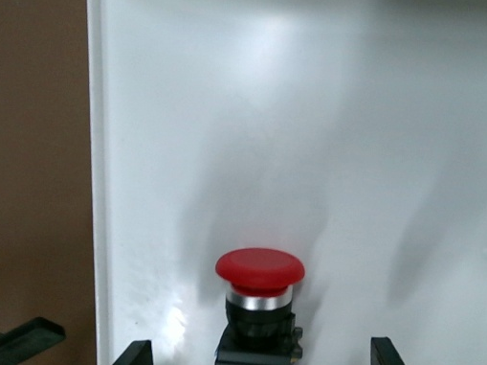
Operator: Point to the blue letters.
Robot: I can't tell, because I don't see any blue letters.
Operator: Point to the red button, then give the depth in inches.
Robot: (257, 335), 7.0 in
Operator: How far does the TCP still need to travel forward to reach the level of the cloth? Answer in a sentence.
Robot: I'd need a view that shows the cloth, and this one doesn't.
